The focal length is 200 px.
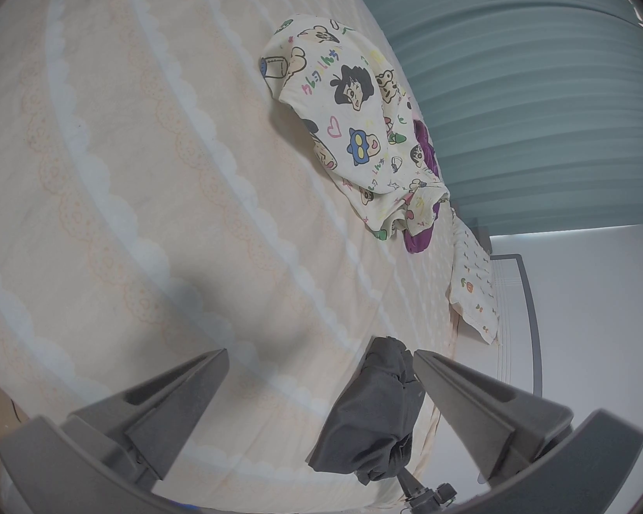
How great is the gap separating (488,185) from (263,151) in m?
1.70

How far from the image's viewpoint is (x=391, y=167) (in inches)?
10.54

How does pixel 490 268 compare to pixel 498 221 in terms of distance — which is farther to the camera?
pixel 498 221

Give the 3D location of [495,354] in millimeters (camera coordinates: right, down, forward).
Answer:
(811, 452, 695)

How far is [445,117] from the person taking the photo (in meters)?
1.05

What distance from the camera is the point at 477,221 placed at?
135.7cm

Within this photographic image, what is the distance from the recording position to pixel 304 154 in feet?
0.61

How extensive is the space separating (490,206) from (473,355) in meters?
1.17

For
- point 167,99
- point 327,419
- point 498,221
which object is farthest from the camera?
point 498,221

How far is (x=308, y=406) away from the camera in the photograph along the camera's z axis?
16.6cm

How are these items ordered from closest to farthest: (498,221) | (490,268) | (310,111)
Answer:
(310,111) < (490,268) < (498,221)

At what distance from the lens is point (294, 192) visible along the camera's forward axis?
0.17m

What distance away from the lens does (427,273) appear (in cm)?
49.6

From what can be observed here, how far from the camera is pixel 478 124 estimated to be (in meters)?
0.96

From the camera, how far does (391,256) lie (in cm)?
32.1

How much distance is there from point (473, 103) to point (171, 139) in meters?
1.61

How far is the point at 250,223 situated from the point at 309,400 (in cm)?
17.0

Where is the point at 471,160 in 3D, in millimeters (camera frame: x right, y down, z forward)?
(1064, -683, 1140)

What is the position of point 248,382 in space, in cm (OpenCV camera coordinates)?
(-5.3, 9.1, 12.6)

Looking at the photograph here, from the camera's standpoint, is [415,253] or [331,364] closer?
[331,364]

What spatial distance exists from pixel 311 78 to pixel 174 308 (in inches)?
7.60

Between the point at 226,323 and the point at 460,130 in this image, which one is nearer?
the point at 226,323

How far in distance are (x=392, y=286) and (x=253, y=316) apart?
0.808 feet
